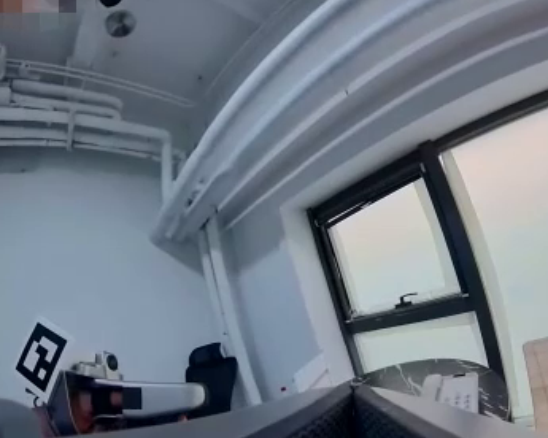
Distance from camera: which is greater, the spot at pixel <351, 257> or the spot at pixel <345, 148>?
The spot at pixel <351, 257> is further.
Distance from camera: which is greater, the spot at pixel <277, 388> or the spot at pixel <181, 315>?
The spot at pixel <181, 315> is further.
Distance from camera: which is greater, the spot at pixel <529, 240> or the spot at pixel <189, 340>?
The spot at pixel <189, 340> is further.
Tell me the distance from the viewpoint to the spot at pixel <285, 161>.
Roughly 5.1 ft from the viewpoint.
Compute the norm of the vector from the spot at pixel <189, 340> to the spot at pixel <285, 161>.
About 5.1 ft apart.
